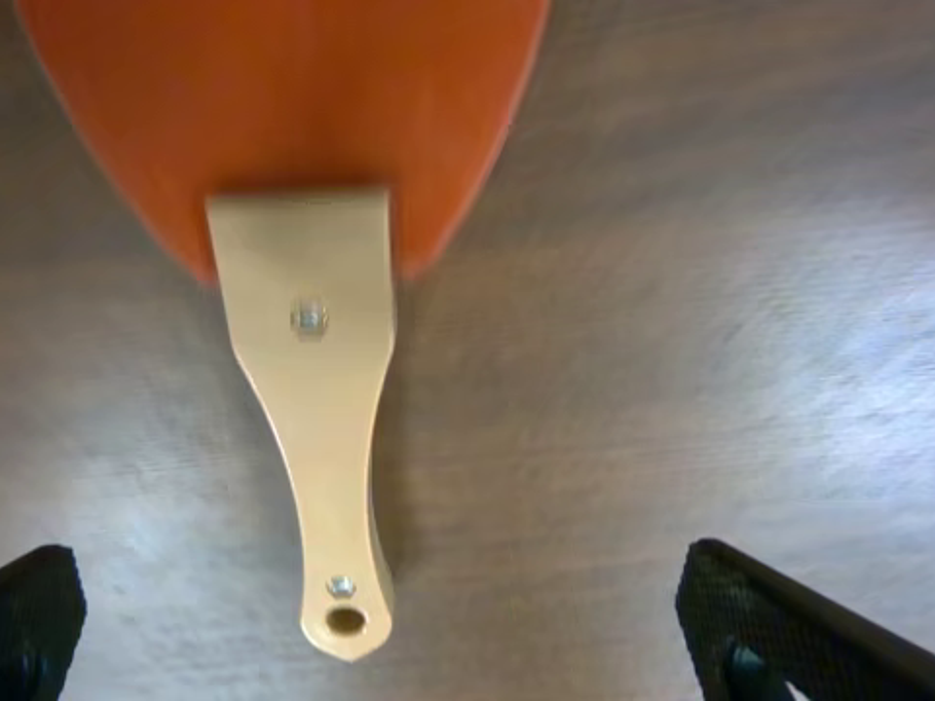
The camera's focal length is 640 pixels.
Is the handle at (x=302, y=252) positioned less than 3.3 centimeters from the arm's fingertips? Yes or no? No.
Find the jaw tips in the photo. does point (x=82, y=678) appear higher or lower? Lower.
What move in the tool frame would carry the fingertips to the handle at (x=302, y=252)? Left by 0.6 inches, up by 1.4 inches, forward by 1.8 inches.
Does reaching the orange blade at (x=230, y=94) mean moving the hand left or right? Left.
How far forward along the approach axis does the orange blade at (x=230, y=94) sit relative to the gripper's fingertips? 2.0 inches.
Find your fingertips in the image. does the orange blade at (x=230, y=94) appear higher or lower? Higher.
